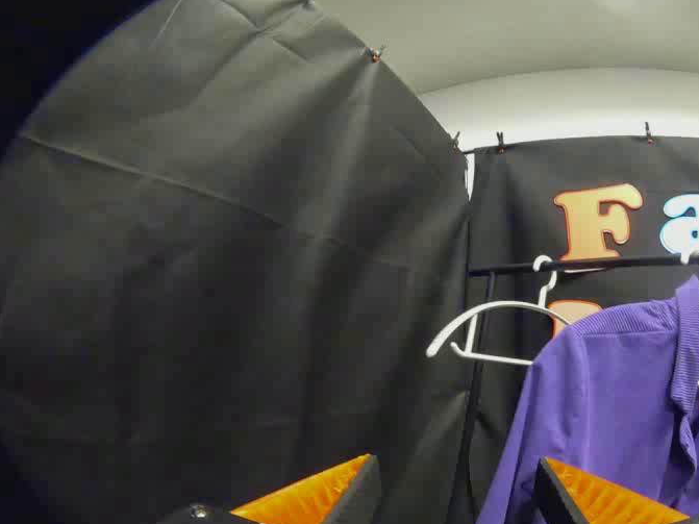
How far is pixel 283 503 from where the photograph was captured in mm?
86

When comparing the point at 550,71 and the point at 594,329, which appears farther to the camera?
the point at 550,71

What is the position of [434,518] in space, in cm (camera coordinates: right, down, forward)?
(19.2, 92.8, 75.1)

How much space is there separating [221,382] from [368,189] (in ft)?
1.812

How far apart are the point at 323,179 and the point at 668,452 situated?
29.57 inches

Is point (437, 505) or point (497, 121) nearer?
point (437, 505)

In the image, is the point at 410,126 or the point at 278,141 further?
the point at 410,126

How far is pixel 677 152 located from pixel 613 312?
0.946m

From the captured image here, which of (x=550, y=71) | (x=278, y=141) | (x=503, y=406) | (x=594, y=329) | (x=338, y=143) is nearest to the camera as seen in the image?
(x=594, y=329)

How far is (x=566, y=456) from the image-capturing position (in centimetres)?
22.1

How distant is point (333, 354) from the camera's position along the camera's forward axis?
645 mm

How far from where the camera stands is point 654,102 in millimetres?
943

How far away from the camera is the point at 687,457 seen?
0.148 m

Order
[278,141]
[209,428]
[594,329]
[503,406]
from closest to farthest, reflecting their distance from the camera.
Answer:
1. [594,329]
2. [209,428]
3. [278,141]
4. [503,406]

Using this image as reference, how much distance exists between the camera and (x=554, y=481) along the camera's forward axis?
3.24 inches

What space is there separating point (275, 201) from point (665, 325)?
2.023 feet

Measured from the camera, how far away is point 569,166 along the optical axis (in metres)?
0.905

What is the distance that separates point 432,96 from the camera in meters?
2.273

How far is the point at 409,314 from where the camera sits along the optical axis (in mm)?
844

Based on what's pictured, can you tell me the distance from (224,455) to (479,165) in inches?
52.36

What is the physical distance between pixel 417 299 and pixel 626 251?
610 millimetres

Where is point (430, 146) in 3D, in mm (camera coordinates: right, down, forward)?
(231, -429, 1001)

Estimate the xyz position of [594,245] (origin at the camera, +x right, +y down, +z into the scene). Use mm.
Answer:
(663, -78, 741)
